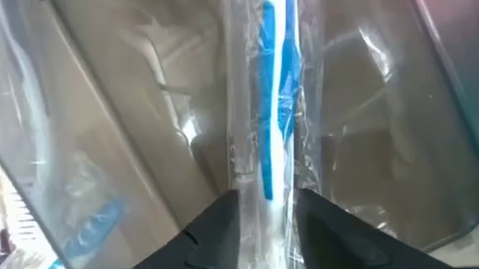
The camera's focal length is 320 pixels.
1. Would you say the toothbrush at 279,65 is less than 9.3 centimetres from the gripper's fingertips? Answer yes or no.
Yes
